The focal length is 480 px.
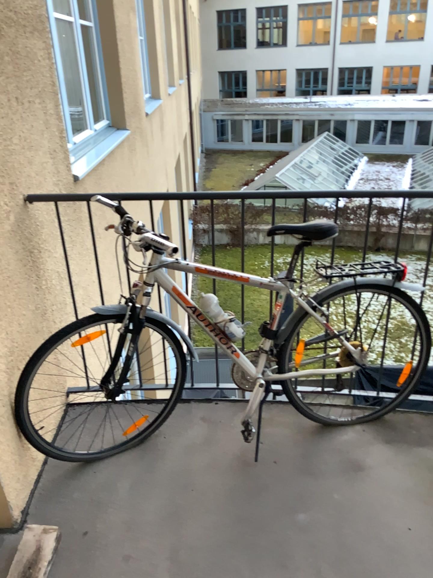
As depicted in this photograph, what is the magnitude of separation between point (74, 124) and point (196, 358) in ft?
6.65

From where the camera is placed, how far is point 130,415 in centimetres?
222

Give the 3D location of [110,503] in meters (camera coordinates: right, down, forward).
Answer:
(-0.39, 0.83, 1.79)

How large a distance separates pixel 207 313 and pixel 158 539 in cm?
83

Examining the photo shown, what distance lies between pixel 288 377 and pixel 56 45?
8.36ft

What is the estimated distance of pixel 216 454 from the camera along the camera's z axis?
1.99 metres

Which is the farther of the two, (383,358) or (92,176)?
(92,176)

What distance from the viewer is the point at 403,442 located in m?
2.02

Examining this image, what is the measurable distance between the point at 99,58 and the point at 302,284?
2.91 metres

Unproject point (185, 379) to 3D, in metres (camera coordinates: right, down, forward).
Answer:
(-0.15, 0.47, 2.31)

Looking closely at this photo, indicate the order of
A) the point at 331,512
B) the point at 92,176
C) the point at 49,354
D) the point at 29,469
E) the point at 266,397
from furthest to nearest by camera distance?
1. the point at 92,176
2. the point at 266,397
3. the point at 49,354
4. the point at 29,469
5. the point at 331,512

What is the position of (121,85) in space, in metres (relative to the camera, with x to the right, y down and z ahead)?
(-0.82, -1.73, 4.18)

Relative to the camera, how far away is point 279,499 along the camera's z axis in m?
1.78

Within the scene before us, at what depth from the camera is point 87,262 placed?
2.83 m

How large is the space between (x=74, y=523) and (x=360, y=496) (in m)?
1.06

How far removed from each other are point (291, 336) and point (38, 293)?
1.09 metres

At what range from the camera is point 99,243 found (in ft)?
10.7

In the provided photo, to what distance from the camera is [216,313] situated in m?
1.92

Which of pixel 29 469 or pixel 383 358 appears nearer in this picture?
pixel 29 469

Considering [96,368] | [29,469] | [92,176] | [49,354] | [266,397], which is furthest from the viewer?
[92,176]

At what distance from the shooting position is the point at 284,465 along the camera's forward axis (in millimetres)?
1929

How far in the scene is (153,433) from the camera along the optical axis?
6.88 ft

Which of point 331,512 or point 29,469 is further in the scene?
point 29,469
